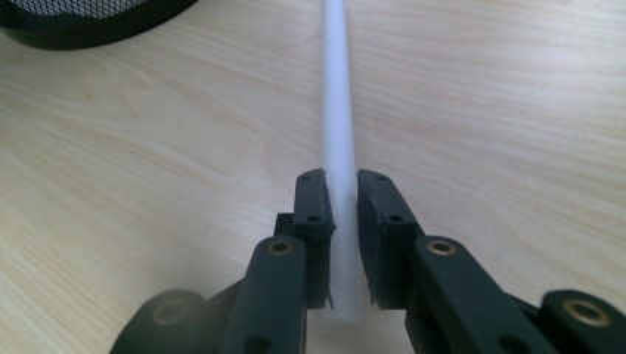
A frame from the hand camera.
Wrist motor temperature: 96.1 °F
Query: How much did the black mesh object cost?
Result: I can't tell what the black mesh object cost from a photo.
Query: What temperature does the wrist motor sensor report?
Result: The wrist motor sensor reports 96.1 °F.
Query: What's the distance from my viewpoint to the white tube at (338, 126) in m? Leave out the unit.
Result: 0.133
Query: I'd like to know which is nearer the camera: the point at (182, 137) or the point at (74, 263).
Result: point at (74, 263)
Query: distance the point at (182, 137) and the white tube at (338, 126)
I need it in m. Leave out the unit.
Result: 0.086
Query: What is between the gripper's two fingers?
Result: A long, thin white tube or rod is between the gripper's fingers.
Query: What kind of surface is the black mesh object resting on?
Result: The black mesh object is resting on a light wood-grain surface.
